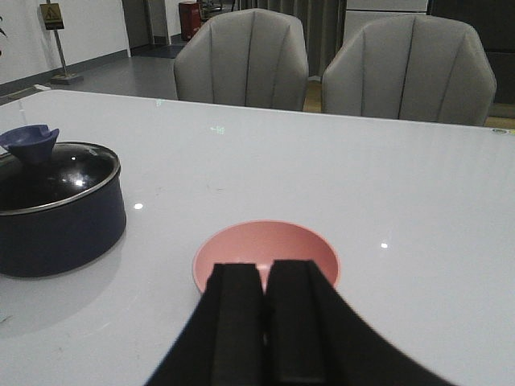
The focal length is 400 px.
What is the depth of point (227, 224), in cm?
52.2
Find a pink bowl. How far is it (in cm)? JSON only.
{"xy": [260, 241], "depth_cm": 42.9}
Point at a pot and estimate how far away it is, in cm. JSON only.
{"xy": [63, 212], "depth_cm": 40.4}
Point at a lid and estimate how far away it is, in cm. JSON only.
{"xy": [77, 169], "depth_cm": 46.0}
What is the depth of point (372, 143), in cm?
75.5
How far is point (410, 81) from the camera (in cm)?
123.5
